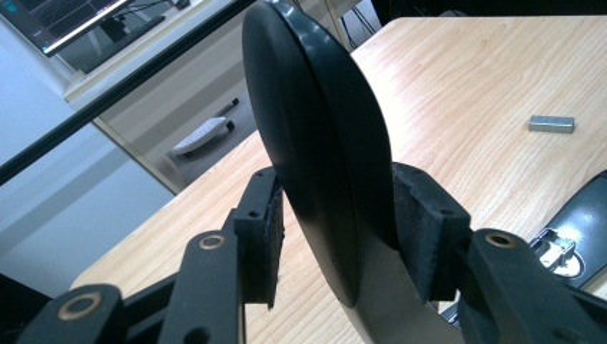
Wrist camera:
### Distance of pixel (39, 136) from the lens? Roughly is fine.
Roughly 115 cm

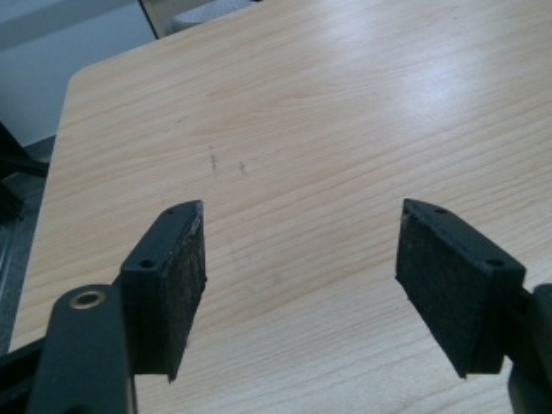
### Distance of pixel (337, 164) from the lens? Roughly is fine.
Roughly 26 cm

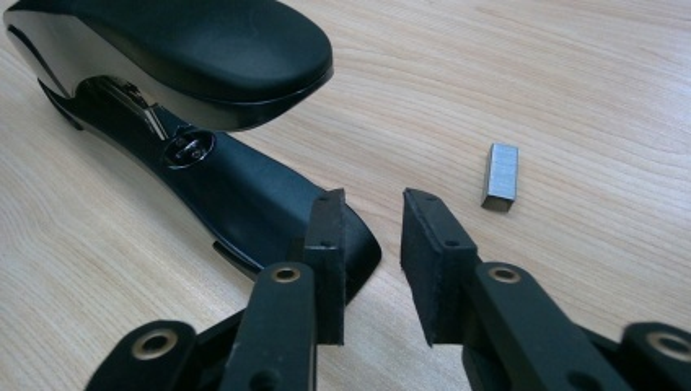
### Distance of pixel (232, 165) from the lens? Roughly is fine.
Roughly 17 cm

